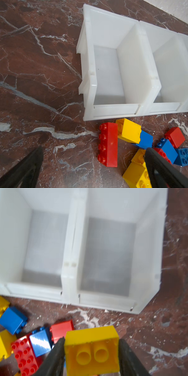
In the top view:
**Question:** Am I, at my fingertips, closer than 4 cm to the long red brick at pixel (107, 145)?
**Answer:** No

